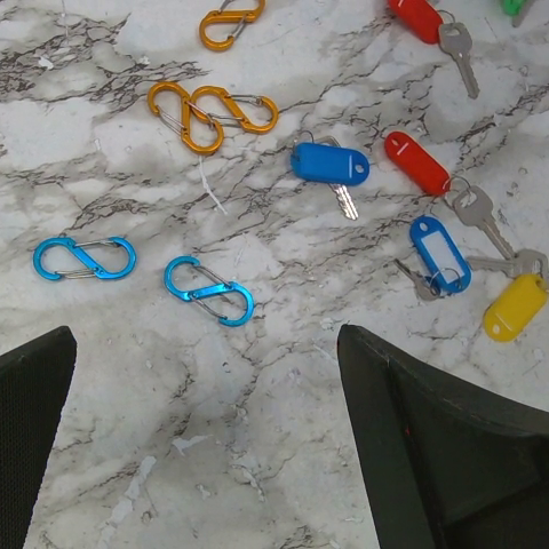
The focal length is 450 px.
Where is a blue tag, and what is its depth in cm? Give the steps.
Location: (317, 162)
Edge pixels: (290, 159), (369, 169)
Span in the image = √((369 - 290)² + (169 - 159)²) = 80 px
Physical span ≈ 4.8 cm
Depth = focal length · physical span / span in the image = 450 · 4.8 / 80 = 27.0 cm
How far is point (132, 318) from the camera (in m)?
0.235
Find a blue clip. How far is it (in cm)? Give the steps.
Location: (225, 286)
Edge pixels: (167, 266), (250, 316)
Span in the image = √((250 - 167)² + (316 - 266)²) = 97 px
Physical span ≈ 5.1 cm
Depth = focal length · physical span / span in the image = 450 · 5.1 / 97 = 23.7 cm
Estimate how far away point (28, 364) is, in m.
0.112
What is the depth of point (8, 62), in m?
0.250
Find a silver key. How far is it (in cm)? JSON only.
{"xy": [456, 42], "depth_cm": 28.9}
